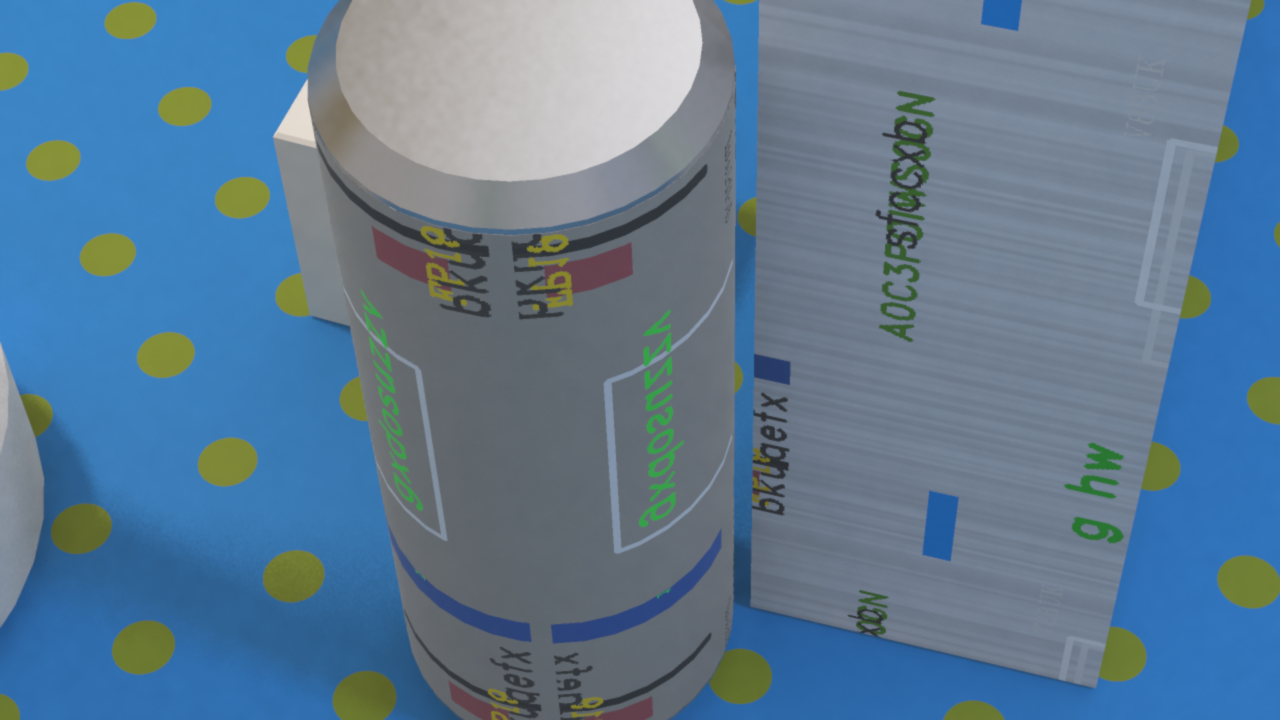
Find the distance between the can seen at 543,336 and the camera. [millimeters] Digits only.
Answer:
317
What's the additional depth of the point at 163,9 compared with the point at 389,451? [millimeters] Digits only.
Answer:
154
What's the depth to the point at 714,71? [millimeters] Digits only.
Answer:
312
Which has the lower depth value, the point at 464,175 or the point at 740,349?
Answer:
point at 464,175
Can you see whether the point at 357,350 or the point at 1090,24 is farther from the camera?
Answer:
point at 357,350
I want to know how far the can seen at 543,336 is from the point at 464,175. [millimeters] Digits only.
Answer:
26
